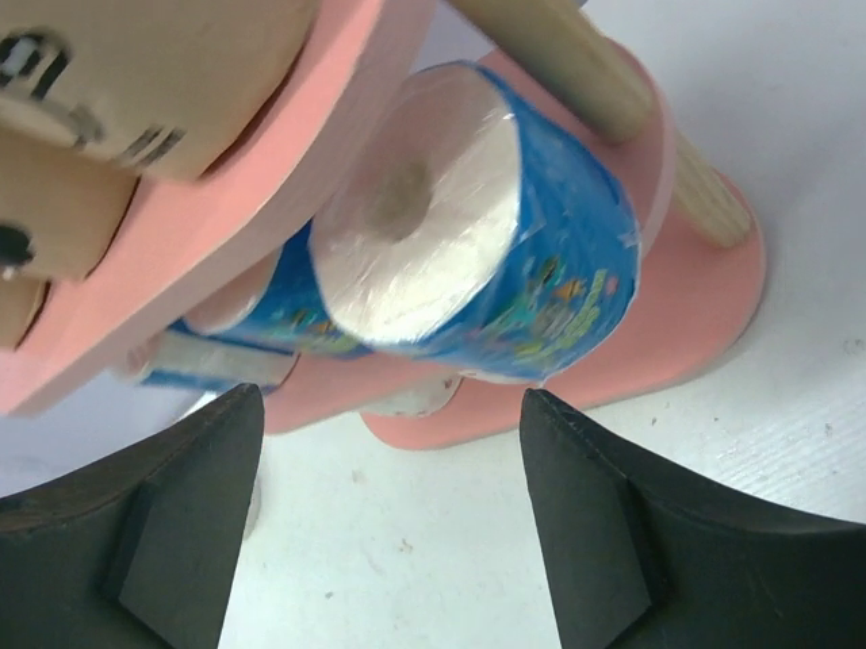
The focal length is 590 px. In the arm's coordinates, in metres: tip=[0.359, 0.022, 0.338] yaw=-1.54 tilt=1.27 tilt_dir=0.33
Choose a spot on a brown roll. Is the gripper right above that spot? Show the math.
Brown roll: at (137, 80)
Spot straight below the gripper: (750, 452)
Offset right in the picture ≈ -0.032 m
Offset up in the picture ≈ 0.078 m
Picture right, in the arm's axes = (cos(yaw), sin(yaw)) = (cos(-1.54), sin(-1.54)) = (0.031, -1.000)
Picture up, in the arm's axes = (-sin(yaw), cos(yaw)) = (1.000, 0.031)
Move = offset right · picture right + offset up · picture up = -0.032 · (0.031, -1.000) + 0.078 · (1.000, 0.031) = (0.077, 0.034) m
New position = tip + move = (0.359, 0.022) + (0.077, 0.034) = (0.436, 0.056) m
Length of the move = √(0.077² + 0.034²) = 0.084 m
Lined up (within 0.02 m)? 0.084 ≥ 0.02, so no
